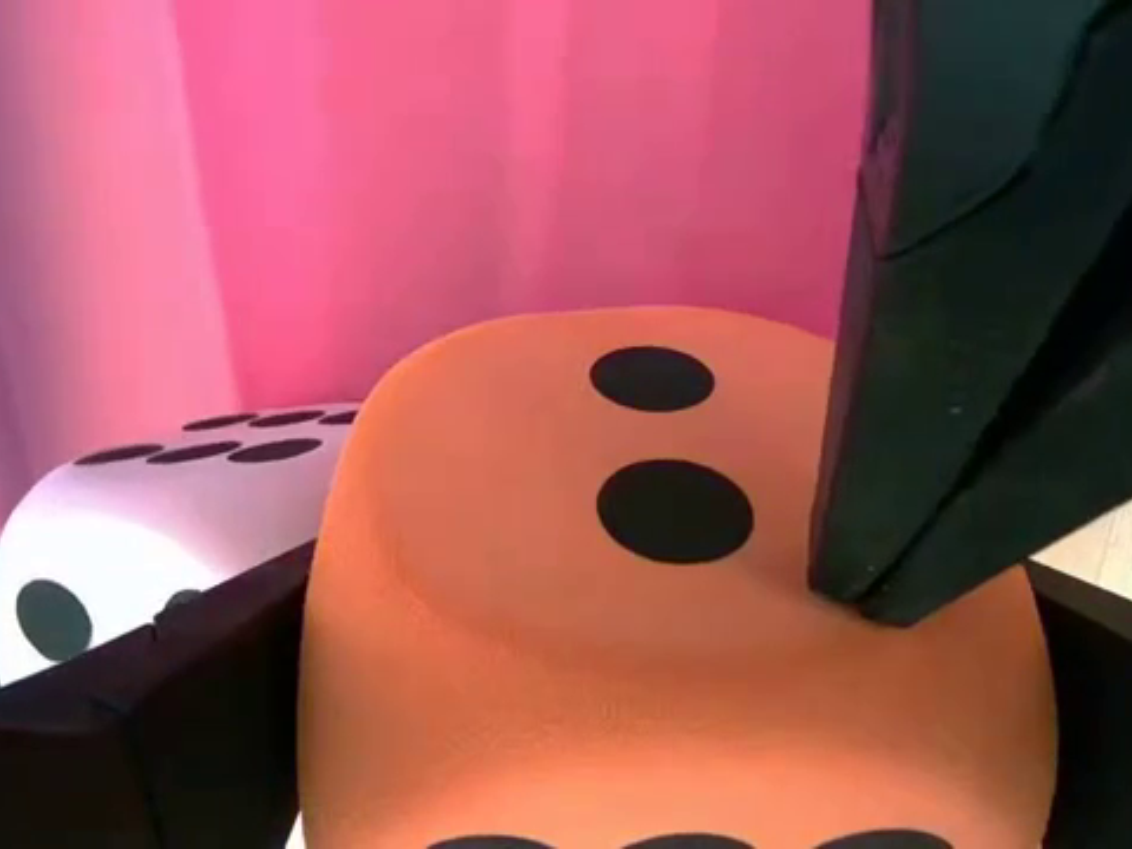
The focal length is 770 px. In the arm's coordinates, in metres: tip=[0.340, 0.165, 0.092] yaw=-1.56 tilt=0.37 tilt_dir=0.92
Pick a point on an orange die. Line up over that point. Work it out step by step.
Orange die: pixel (628, 616)
Going straight down, the gripper lands at: (636, 564)
Gap right in the picture ≈ 0.007 m
Gap up in the picture ≈ 0.007 m, after correcting for the viewing angle (in raw pixels, the point is below the landing spot)
Picture right, in the arm's axes = (cos(yaw), sin(yaw)) = (cos(-1.56), sin(-1.56)) = (0.011, -1.000)
Picture up, in the arm's axes = (-sin(yaw), cos(yaw)) = (1.000, 0.011)
Move = gap right × picture right + gap up × picture up = 0.007 × (0.011, -1.000) + 0.007 × (1.000, 0.011) = (0.007, -0.007) m
Goal = tip + move = (0.340, 0.165) + (0.007, -0.007) = (0.347, 0.158) m
Length of the move = √(0.007² + (-0.007)²) = 0.010 m
Lined up before the move (within 0.02 m)? 0.010 < 0.02, so yes
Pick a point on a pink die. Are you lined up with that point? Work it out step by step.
Pink die: pixel (114, 531)
Going straight down, the gripper lands at: (636, 564)
Gap right in the picture ≈ -0.087 m
Gap up in the picture ≈ 0.000 m
Picture right, in the arm's axes = (cos(yaw), sin(yaw)) = (cos(-1.56), sin(-1.56)) = (0.011, -1.000)
Picture up, in the arm's axes = (-sin(yaw), cos(yaw)) = (1.000, 0.011)
Move = gap right × picture right + gap up × picture up = -0.087 × (0.011, -1.000) + 0.000 × (1.000, 0.011) = (-0.001, 0.087) m
Goal = tip + move = (0.340, 0.165) + (-0.001, 0.087) = (0.339, 0.252) m
Length of the move = √((-0.001)² + 0.087²) = 0.087 m
Lined up (within 0.02 m)? 0.087 ≥ 0.02, so no
